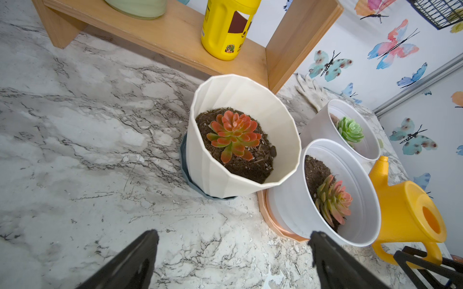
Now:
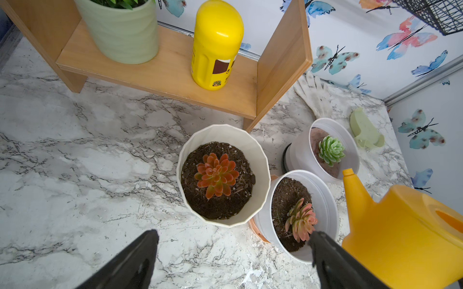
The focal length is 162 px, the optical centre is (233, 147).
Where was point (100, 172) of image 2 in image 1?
[76, 136]
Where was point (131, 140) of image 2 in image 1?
[122, 107]
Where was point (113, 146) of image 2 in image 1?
[99, 110]
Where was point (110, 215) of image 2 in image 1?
[84, 191]
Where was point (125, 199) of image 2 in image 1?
[107, 173]
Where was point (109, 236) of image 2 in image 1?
[78, 220]
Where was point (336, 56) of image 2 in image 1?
[331, 62]
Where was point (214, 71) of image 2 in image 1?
[230, 29]
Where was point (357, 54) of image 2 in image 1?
[351, 61]
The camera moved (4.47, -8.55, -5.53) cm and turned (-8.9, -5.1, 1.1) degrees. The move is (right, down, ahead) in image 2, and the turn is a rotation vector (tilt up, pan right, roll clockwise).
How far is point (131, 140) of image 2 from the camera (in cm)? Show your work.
Same point in image 1: (122, 107)
Lens distortion: small
Corrected for the turn = (122, 107) rotated by (8.9, 5.1, -1.1) degrees = (136, 84)
Shift in y = 84 - 140 = -56 px
Pixels from centre = 84 - 147 = -63 px
Depth = (focal length * move down - pixels from centre * move ahead) / shift = (162 * (-8.55) - (-63) * (-5.53)) / (-56) = (-1385.1 - 348.39) / (-56) = -1733.49 / (-56) = 31.0 cm
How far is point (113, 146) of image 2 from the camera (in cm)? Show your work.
Same point in image 1: (99, 110)
Lens distortion: small
Corrected for the turn = (99, 110) rotated by (8.9, 5.1, -1.1) degrees = (115, 88)
Shift in y = 88 - 146 = -58 px
Pixels from centre = 88 - 147 = -59 px
Depth = (focal length * move down - pixels from centre * move ahead) / shift = (162 * (-8.55) - (-59) * (-5.53)) / (-58) = (-1385.1 - 326.27) / (-58) = -1711.37 / (-58) = 29.5 cm
